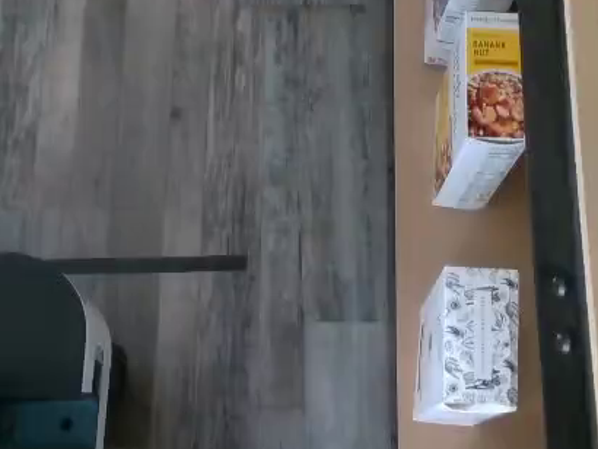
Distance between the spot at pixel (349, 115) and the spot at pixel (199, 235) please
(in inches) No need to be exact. 9 inches
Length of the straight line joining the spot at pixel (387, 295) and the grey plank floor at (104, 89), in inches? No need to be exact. 17 inches
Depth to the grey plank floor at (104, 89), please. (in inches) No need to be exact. 43 inches
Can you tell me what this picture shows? A few packaged boxes stand on a brown shelf beside a grey wood-look floor, with dark equipment visible at the lower left.
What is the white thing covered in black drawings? It is a box with a black-and-white illustrated design.
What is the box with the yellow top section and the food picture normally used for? Holding packaged food
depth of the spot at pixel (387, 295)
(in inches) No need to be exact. 40 inches
